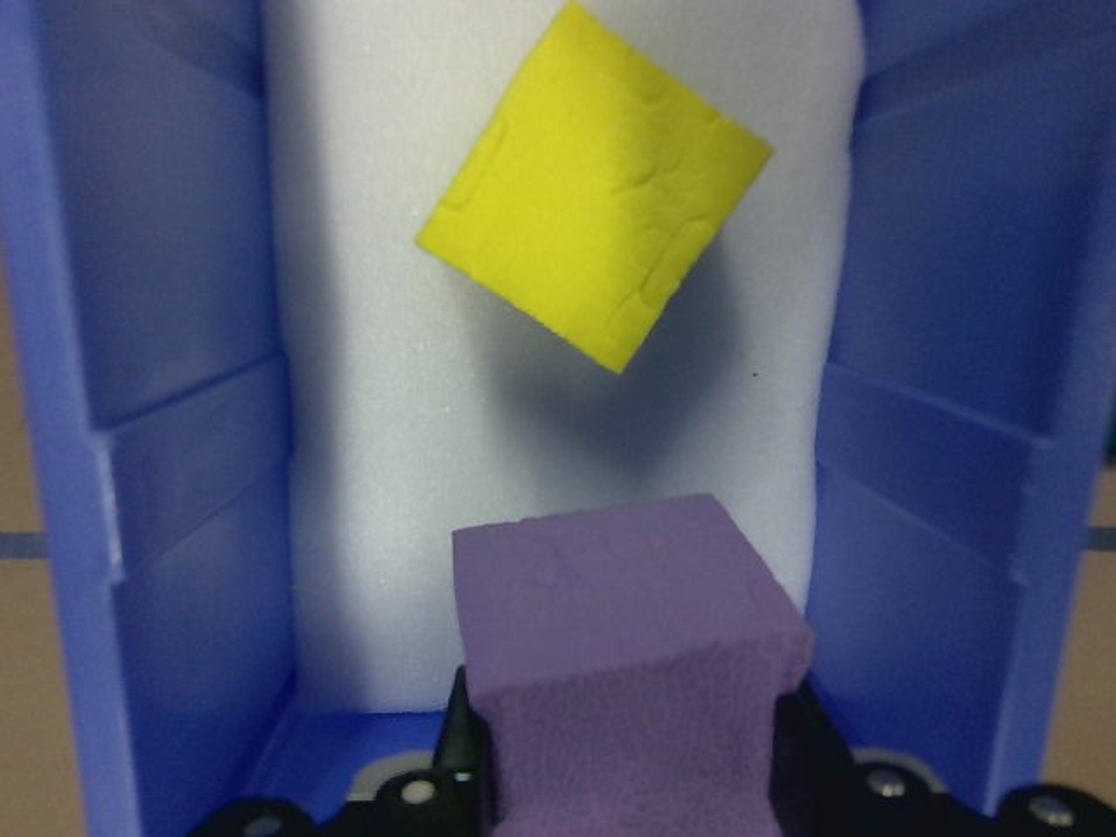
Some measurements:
**Question:** How far does the camera sit from the yellow foam block located at (x=602, y=175)?
(A) 32.9 cm
(B) 17.8 cm
**Answer:** B

**Question:** Before I do anything, I need to know how wide the yellow foam block located at (x=602, y=175) is.
(A) 3.3 cm
(B) 1.2 cm
(C) 5.4 cm
(D) 2.0 cm
**Answer:** C

